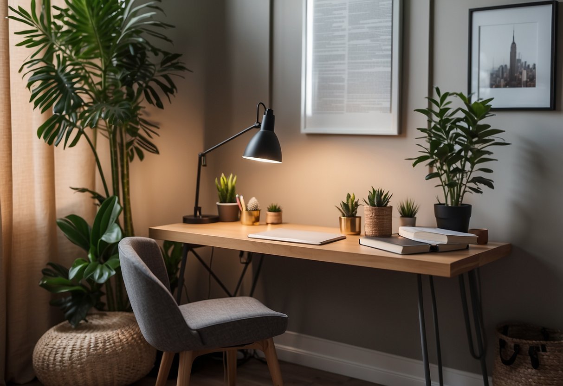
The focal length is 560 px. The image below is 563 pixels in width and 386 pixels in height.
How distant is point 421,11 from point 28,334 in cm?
240

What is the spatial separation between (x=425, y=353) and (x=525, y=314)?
0.59 metres

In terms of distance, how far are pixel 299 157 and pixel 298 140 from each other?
8 centimetres

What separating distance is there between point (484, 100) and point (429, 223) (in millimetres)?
591

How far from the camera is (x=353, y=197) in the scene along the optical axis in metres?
2.42

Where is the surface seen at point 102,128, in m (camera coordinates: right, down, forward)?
(-0.94, -0.34, 2.93)

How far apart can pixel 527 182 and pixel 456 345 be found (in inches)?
30.4

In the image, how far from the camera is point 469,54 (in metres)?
2.33

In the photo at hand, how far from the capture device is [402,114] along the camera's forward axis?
99.4 inches

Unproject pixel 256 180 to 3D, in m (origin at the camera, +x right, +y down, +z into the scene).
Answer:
(-0.13, -0.07, 2.98)

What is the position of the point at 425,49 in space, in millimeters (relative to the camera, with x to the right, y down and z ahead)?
(631, -626, 2441)

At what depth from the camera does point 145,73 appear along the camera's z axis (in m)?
2.92

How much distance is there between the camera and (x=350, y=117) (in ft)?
8.66

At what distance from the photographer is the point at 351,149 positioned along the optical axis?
105 inches

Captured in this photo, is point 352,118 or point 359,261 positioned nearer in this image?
point 359,261

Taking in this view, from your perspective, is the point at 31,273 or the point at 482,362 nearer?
the point at 482,362

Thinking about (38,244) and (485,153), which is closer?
(485,153)

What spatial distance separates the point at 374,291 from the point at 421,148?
705 mm

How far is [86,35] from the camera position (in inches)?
104

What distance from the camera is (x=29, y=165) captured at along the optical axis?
9.02 ft

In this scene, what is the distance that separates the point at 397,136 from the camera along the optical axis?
2.54m
